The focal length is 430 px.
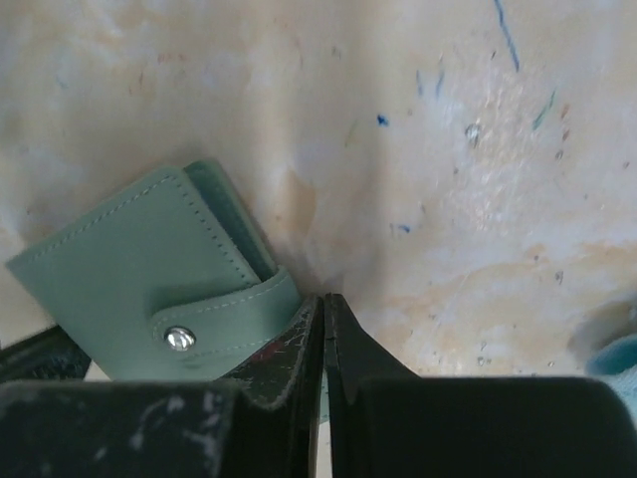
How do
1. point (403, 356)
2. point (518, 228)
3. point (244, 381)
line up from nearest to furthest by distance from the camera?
point (244, 381), point (518, 228), point (403, 356)

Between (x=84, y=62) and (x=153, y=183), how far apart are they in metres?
0.041

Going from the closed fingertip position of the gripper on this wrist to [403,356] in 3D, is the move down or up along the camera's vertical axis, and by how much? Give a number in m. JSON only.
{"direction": "down", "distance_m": 0.022}

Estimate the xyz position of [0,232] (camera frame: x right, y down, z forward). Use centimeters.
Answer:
(-11.3, -0.2, 15.6)

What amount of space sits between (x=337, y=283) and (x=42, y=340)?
0.343 ft

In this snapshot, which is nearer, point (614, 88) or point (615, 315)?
point (614, 88)

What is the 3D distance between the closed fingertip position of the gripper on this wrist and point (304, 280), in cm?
1.0

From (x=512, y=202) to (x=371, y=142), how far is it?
0.153ft

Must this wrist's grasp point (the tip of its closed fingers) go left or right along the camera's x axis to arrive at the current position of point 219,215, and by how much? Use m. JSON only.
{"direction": "left", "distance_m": 0.033}

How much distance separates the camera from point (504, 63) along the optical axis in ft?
0.368

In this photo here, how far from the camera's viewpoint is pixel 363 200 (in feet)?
0.440

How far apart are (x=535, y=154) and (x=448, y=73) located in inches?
1.37

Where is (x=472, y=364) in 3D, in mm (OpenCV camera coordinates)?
(57, 47, 157)

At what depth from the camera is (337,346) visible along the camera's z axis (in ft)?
0.314

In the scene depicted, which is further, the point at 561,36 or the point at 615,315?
the point at 615,315

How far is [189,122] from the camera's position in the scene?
0.130 meters

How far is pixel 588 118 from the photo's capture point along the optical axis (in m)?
0.115

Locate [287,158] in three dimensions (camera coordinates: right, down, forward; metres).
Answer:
(-0.009, -0.024, 0.131)

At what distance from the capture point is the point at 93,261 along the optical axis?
0.445 ft

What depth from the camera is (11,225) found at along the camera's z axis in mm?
155

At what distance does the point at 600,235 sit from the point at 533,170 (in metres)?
0.031

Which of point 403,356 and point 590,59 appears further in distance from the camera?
point 403,356

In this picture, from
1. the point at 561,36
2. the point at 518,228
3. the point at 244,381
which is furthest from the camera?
the point at 518,228

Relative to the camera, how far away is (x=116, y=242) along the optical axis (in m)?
0.132

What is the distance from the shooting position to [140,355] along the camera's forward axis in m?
0.149

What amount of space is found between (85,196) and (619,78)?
0.164 meters

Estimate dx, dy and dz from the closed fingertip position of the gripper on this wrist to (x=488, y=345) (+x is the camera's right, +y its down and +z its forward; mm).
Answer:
(59, 17, 3)
